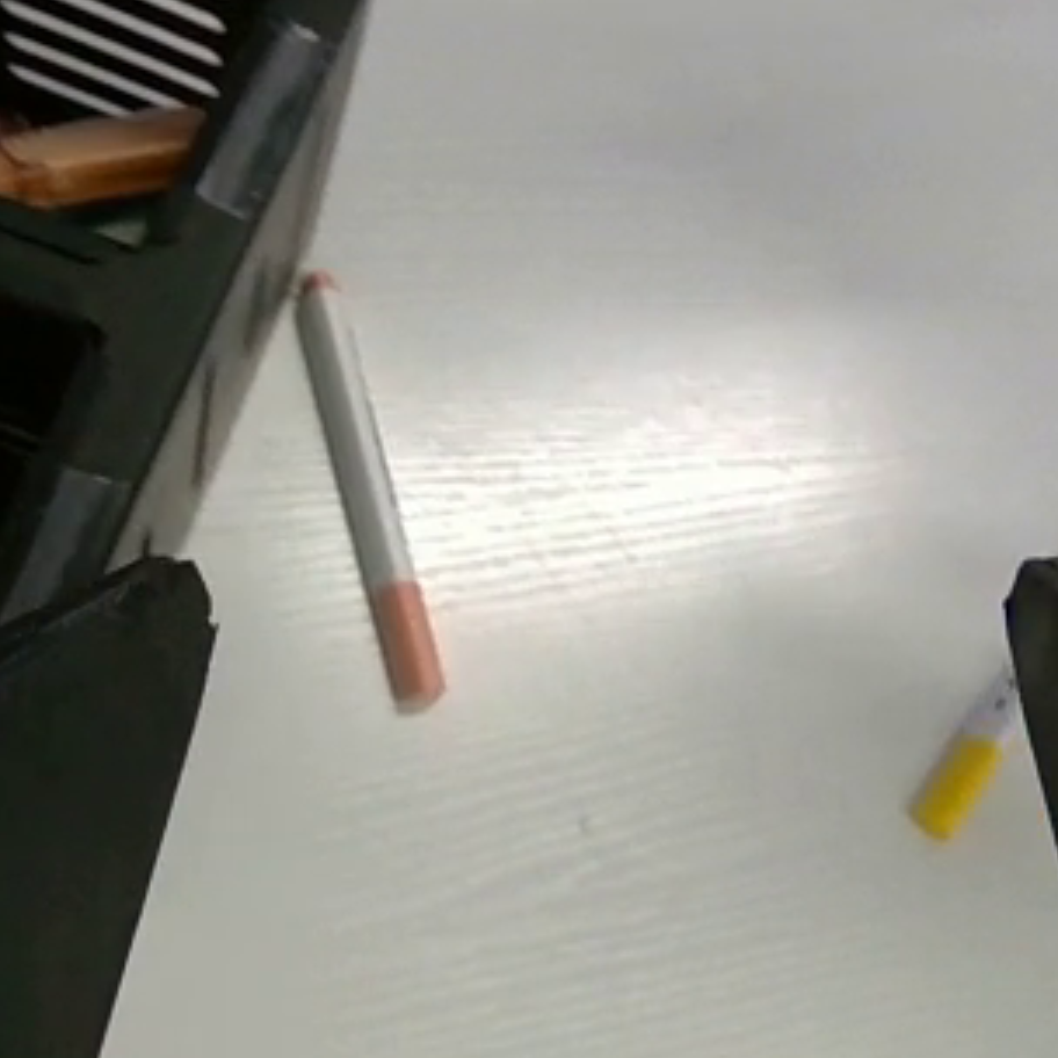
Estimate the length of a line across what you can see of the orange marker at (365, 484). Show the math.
Actual size ≈ 12.2 cm
Endpoints: (312, 277), (424, 708)
Size in pixels = √((424 − 312)² + (708 − 277)²) = 445 px
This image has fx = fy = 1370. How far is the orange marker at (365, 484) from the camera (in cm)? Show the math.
Distance = focal length × actual size / size in pixels = 1370 × 12.2 / 445 = 37.6 cm
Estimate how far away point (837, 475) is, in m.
0.422
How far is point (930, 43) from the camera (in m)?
0.499
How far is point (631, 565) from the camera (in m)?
0.389
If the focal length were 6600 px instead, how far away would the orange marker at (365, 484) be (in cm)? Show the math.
Distance = focal length × actual size / size in pixels = 6600 × 12.2 / 445 = 180.9 cm
